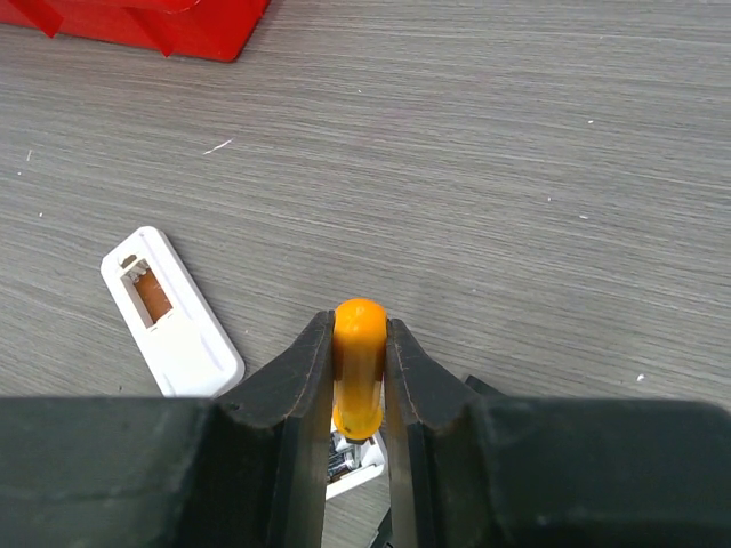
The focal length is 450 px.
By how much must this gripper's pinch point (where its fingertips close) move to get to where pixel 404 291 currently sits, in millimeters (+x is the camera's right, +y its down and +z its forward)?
(25, -7, 115)

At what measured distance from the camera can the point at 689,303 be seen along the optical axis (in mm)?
226

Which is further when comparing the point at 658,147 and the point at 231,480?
the point at 658,147

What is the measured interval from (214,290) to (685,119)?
30.6 centimetres

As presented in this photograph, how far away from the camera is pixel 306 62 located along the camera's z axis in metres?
0.340

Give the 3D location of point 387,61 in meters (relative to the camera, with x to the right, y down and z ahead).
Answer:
(0.015, -0.154, 0.322)

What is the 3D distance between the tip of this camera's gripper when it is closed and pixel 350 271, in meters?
0.128

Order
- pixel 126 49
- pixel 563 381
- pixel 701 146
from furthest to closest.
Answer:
pixel 126 49 > pixel 701 146 > pixel 563 381

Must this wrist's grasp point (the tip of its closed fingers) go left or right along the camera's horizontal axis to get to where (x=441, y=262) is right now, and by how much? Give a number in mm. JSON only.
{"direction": "right", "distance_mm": 47}

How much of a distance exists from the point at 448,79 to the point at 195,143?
7.59 inches

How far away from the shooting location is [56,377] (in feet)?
0.990

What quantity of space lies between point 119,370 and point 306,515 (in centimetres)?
26.8

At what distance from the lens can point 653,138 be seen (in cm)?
25.8

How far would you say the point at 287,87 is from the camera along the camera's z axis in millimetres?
337

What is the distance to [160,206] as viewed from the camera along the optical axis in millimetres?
328

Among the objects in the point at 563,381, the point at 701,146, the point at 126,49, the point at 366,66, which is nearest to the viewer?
the point at 563,381

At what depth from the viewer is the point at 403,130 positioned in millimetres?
300

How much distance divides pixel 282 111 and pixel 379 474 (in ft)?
0.835

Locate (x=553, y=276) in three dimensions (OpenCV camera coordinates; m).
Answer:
(0.103, 0.002, 0.247)

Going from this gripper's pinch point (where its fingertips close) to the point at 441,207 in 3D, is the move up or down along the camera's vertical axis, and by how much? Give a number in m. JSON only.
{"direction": "up", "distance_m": 0.059}

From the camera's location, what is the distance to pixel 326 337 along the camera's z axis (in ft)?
0.393

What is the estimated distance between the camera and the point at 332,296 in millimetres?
273

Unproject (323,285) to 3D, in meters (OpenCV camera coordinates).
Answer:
(-0.027, 0.008, 0.277)

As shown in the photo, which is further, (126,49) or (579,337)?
(126,49)

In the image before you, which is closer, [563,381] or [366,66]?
[563,381]

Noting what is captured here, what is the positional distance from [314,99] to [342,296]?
153 millimetres
